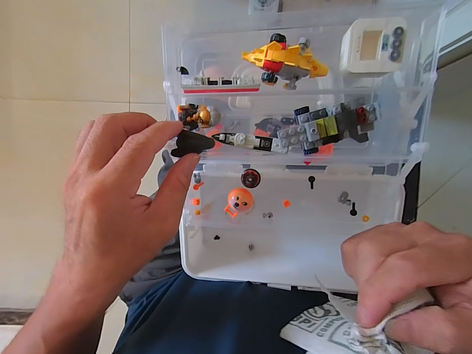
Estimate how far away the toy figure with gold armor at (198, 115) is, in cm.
22.9
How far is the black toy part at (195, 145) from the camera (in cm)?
22.9
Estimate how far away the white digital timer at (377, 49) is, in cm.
19.4
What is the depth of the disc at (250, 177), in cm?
27.8
